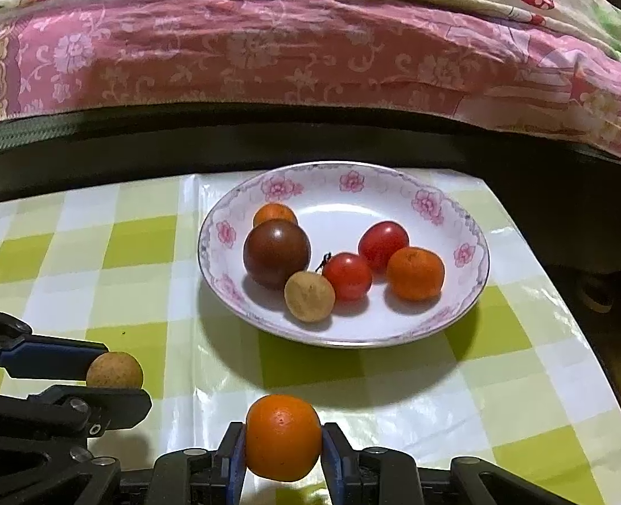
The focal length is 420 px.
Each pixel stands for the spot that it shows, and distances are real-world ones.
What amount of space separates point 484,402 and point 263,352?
5.05 inches

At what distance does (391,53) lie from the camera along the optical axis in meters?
0.338

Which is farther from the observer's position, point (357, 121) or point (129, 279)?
point (357, 121)

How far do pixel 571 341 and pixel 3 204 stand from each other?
50.7 centimetres

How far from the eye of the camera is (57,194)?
1.161 ft

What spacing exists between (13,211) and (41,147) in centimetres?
6.8

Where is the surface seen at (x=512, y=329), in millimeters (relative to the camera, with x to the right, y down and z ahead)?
(130, 45, 245)

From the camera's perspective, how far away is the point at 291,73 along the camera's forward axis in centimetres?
34.7

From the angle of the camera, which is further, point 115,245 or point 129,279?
point 115,245

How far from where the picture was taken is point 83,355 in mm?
162

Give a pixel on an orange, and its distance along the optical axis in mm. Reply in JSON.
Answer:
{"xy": [284, 438], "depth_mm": 123}

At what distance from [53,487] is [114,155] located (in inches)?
13.78

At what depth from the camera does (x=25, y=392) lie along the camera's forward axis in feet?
0.660

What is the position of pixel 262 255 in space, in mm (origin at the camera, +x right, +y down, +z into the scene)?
(-28, 1, 243)

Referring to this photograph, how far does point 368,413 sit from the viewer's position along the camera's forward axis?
0.204 metres

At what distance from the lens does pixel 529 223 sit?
433 millimetres

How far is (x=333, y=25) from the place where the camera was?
0.327 metres
